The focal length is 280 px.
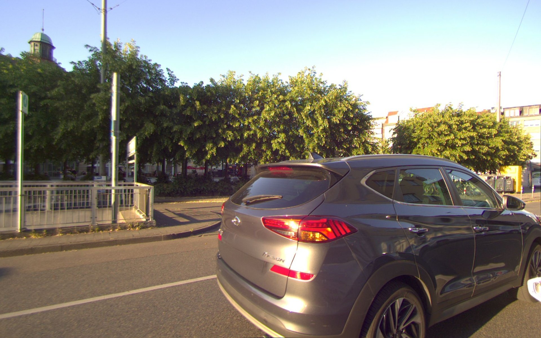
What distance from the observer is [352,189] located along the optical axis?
81.4 inches

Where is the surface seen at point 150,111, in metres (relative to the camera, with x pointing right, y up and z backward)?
(-6.96, 3.29, -15.88)

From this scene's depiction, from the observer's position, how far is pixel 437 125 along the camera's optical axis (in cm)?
2124

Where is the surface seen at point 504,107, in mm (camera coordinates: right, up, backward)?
(62086, 16365, -74237)

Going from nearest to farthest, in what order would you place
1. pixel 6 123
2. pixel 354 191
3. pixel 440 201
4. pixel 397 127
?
pixel 354 191, pixel 440 201, pixel 6 123, pixel 397 127

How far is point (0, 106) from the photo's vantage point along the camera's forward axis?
13531 millimetres

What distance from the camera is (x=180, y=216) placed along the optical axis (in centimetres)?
898

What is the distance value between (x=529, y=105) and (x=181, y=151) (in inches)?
3610

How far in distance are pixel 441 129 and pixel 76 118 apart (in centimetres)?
2414

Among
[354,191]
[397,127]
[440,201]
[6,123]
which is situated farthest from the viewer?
[397,127]

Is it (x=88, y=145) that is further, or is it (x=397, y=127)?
(x=397, y=127)

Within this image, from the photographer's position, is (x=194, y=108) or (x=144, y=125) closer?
(x=144, y=125)

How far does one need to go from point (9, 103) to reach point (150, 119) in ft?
20.7

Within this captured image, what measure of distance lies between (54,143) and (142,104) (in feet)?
16.5

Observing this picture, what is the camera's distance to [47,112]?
54.8ft

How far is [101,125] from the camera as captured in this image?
1489 centimetres

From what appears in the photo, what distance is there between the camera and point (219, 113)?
53.2 ft

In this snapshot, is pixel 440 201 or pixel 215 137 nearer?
pixel 440 201

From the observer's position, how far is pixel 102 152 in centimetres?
1474

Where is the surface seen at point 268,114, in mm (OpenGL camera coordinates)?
(-222, 3233, -16484)

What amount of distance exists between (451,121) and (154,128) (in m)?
21.9

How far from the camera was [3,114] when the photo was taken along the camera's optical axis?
1329 cm

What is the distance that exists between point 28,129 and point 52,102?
161 centimetres
